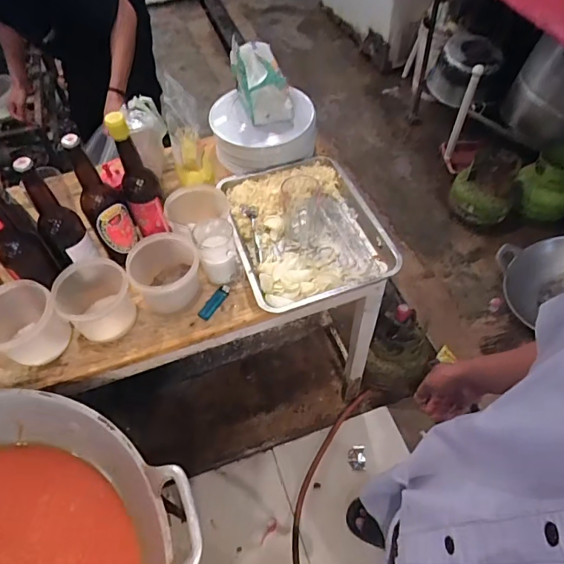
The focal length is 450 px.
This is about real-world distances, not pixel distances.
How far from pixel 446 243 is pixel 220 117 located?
3.863ft

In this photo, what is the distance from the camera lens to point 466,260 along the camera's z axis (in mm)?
1795

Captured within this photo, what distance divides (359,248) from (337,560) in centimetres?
85.9

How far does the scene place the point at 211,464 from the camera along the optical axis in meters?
1.35

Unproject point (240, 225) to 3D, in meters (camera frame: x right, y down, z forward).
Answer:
(-0.086, -0.119, 0.939)

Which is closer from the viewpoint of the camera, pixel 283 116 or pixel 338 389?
pixel 283 116

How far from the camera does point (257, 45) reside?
0.95 metres

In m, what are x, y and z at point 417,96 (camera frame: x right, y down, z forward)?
(0.635, -0.868, 2.106)

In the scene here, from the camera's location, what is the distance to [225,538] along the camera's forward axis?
120.7cm

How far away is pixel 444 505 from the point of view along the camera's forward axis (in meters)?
0.37

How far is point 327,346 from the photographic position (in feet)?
5.12

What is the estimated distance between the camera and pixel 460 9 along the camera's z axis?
6.416 feet

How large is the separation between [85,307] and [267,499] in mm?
801

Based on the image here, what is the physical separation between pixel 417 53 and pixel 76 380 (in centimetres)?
218.2

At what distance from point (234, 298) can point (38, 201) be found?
1.223 feet

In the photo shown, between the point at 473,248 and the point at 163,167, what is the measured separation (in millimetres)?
1304

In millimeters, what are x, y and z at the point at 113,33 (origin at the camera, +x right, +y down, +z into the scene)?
(-470, -692, 1251)

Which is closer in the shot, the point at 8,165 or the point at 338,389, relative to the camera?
the point at 338,389

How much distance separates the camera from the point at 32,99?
193.6 cm

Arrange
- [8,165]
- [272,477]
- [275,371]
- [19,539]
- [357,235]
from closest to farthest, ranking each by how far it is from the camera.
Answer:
[19,539] < [357,235] < [272,477] < [275,371] < [8,165]

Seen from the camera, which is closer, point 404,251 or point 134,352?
point 134,352

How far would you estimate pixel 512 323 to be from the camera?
1.58 m

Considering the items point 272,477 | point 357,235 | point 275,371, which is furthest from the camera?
point 275,371
